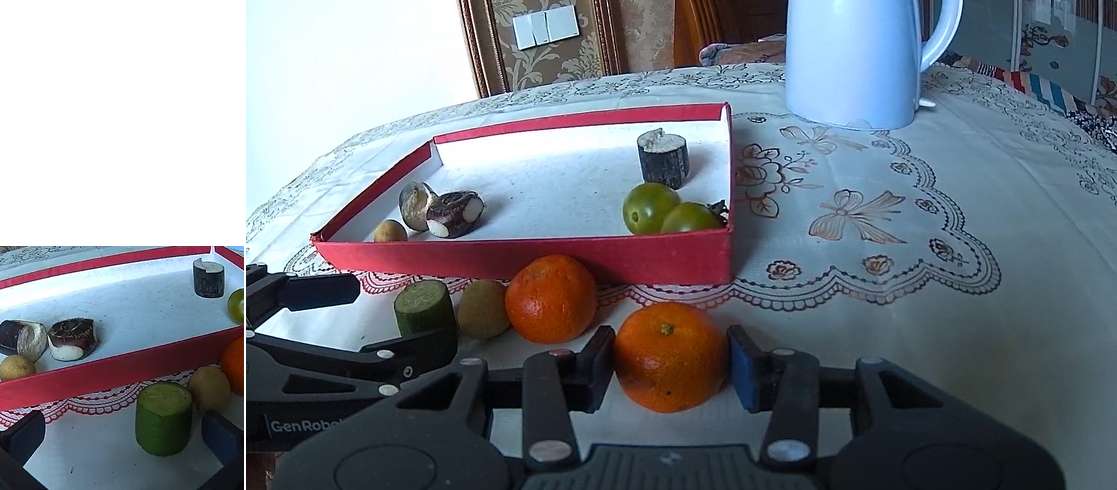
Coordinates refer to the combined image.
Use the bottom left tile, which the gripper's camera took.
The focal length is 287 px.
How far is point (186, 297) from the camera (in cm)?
29.7
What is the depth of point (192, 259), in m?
0.354
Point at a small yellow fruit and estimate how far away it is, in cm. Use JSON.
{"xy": [16, 366], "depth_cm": 19.4}
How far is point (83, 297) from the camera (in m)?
0.327
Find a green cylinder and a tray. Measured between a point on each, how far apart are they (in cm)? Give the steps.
Green cylinder: at (163, 419), depth ≈ 14.3 cm
Tray: at (88, 376), depth ≈ 18.5 cm
Gap across the image ≈ 4.7 cm
Depth gap = 18.5 − 14.3 = 4.2 cm
Straight-line distance = √(gap across the image² + depth gap²) = √(4.7² + 4.2²) = 6.3 cm
